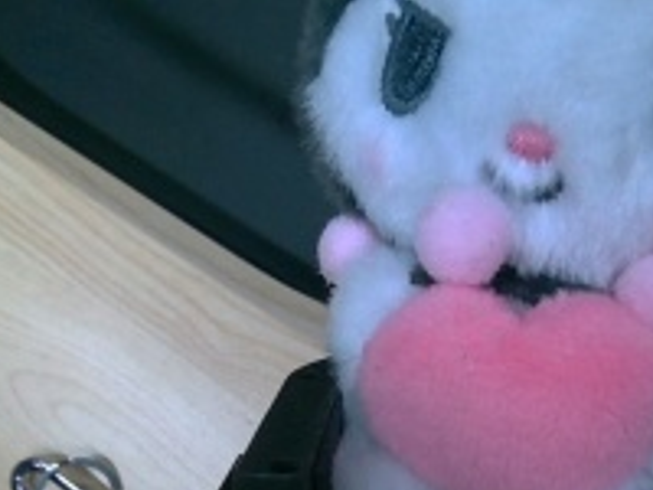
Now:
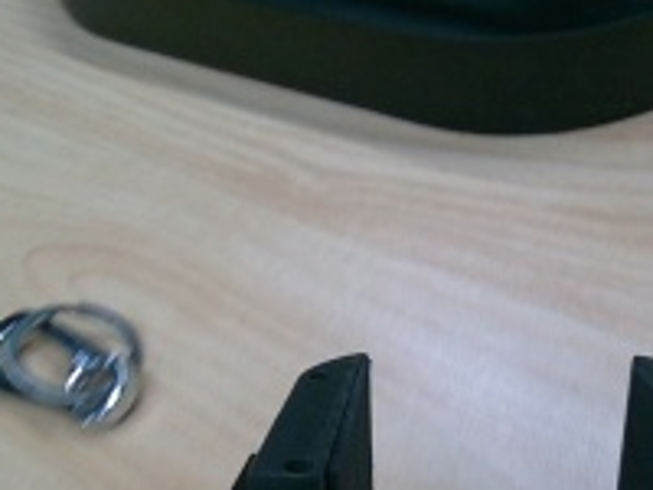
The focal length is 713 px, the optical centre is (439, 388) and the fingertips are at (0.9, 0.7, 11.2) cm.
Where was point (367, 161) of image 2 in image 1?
[258, 324]
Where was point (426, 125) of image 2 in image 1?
[302, 294]
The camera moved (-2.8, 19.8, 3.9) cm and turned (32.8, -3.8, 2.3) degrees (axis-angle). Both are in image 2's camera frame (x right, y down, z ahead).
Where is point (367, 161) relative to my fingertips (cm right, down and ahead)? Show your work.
Same point in image 1: (258, 324)
Lens distortion: small
With the camera's turn undone = (258, 324) rotated by (-32.8, 3.8, -2.3) degrees = (296, 767)
Disparity in y = 767 − 161 = 606 px
Pixels from centre = 767 − 388 = 379 px
Depth = (focal length × move down − pixels from centre × move ahead) / disparity = (713 × 19.8 − 379 × 3.9) / 606 = (14117.4 − 1478.1) / 606 = 12639.3 / 606 = 20.9 cm
Right of the camera = (x − centre x) × depth / focal length = (367 − 439) × 20.9 / 713 = -2.1 cm
Down from the camera = (y − centre y) × depth / focal length = (161 − 388) × 20.9 / 713 = -6.7 cm
Offset = (right, down, depth) − fingertips = (-2.1, -6.7, 20.9) − (0.9, 0.7, 11.2) = (-3.0, -7.4, 9.7) cm
Between the fingers? no
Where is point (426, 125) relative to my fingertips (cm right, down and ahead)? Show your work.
Same point in image 1: (302, 294)
Lens distortion: small
With the camera's turn undone = (302, 294) rotated by (-32.8, 3.8, -2.3) degrees = (346, 729)
Disparity in y = 729 − 125 = 604 px
Pixels from centre = 729 − 388 = 341 px
Depth = (focal length × move down − pixels from centre × move ahead) / disparity = (713 × 19.8 − 341 × 3.9) / 604 = (14117.4 − 1329.9) / 604 = 12787.5 / 604 = 21.2 cm
Right of the camera = (x − centre x) × depth / focal length = (426 − 439) × 21.2 / 713 = -0.4 cm
Down from the camera = (y − centre y) × depth / focal length = (125 − 388) × 21.2 / 713 = -7.8 cm
Offset = (right, down, depth) − fingertips = (-0.4, -7.8, 21.2) − (0.9, 0.7, 11.2) = (-1.3, -8.5, 10.0) cm
Between the fingers? no
